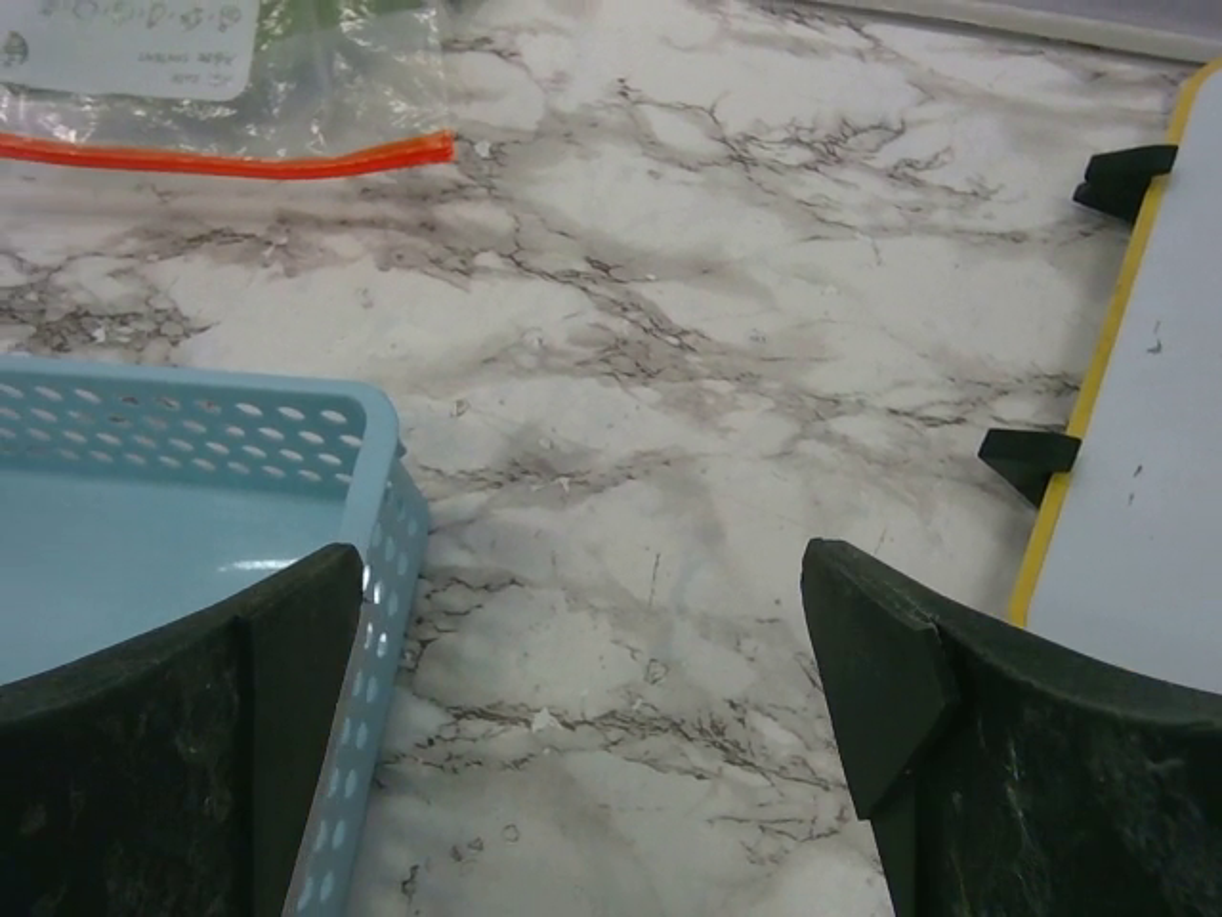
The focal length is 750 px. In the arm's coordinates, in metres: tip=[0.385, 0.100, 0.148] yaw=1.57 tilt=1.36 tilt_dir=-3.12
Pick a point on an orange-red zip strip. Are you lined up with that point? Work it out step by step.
Orange-red zip strip: pixel (422, 151)
Spot straight below the gripper: (622, 686)
Gap right in the image: about -0.078 m
Gap up in the image: about 0.214 m
Image right, in the arm's axes = (cos(yaw), sin(yaw)) = (cos(1.57), sin(1.57)) = (0.001, 1.000)
Image up, in the arm's axes = (-sin(yaw), cos(yaw)) = (-1.000, 0.001)
Move = gap right * image right + gap up * image up = -0.078 * (0.001, 1.000) + 0.214 * (-1.000, 0.001) = (-0.214, -0.078) m
New position = tip + move = (0.385, 0.100) + (-0.214, -0.078) = (0.171, 0.022) m
Length of the move = sqrt((-0.214)^2 + (-0.078)^2) = 0.228 m
Lined up (within 0.02 m)? 0.228 >= 0.02, so no
